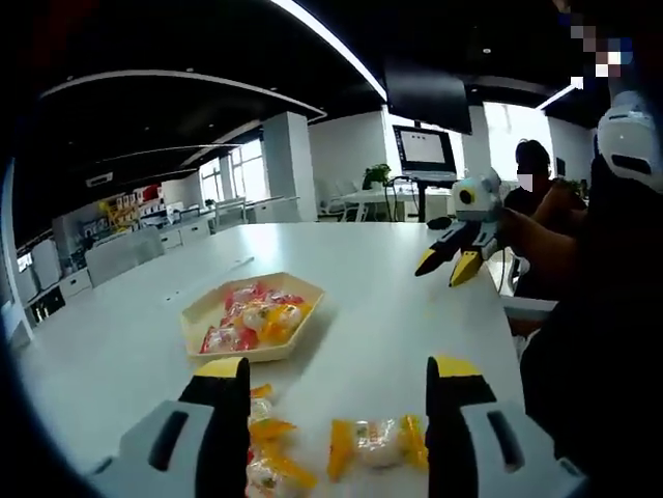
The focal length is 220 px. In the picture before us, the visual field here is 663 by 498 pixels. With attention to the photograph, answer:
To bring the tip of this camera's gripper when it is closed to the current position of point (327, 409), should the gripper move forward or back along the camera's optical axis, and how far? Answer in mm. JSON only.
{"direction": "forward", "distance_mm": 29}

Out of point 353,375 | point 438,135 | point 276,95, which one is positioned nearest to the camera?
point 353,375

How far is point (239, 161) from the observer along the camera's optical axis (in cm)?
500.9

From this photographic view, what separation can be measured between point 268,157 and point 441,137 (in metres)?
3.868

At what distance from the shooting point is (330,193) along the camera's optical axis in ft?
10.304

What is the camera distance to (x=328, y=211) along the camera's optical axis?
118.39 inches

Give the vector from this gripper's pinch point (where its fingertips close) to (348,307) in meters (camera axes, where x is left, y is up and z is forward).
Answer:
(-0.017, -0.027, 0.184)

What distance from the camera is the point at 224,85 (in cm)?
218.7

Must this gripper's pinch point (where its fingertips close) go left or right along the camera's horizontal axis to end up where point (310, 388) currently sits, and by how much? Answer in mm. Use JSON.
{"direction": "left", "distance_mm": 24}

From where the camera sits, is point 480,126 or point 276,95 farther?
point 480,126

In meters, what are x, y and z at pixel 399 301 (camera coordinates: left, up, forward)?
(-0.089, -0.069, 0.305)

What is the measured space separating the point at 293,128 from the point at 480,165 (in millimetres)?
3758

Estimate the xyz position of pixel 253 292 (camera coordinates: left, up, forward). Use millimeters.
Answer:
(137, -61, 330)

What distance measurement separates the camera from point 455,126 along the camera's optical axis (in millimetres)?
814

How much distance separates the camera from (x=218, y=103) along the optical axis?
2.624m

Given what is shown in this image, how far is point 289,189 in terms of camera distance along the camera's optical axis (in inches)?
156.05

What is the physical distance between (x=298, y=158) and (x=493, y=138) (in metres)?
3.996

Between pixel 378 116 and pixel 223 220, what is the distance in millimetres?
3700

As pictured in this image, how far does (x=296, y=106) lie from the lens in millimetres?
3579

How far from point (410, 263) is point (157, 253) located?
1088 mm

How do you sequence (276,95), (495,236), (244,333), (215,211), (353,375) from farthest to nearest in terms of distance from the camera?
1. (276,95)
2. (215,211)
3. (495,236)
4. (244,333)
5. (353,375)

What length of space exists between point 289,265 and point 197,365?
324 millimetres

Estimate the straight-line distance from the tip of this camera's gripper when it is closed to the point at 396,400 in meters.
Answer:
0.096

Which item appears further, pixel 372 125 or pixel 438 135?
pixel 372 125

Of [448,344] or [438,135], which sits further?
[438,135]

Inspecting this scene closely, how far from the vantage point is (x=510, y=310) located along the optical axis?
346mm

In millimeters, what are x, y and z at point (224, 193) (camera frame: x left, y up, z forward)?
(3186, 1683, 5370)
